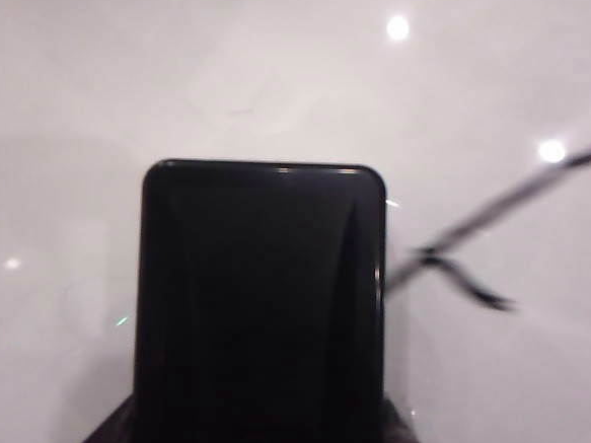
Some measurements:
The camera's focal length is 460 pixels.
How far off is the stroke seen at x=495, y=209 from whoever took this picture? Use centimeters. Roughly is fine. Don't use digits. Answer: eleven centimetres
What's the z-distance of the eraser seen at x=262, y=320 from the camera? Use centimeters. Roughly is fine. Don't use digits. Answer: nine centimetres
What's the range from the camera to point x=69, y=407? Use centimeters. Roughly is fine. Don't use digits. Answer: fourteen centimetres
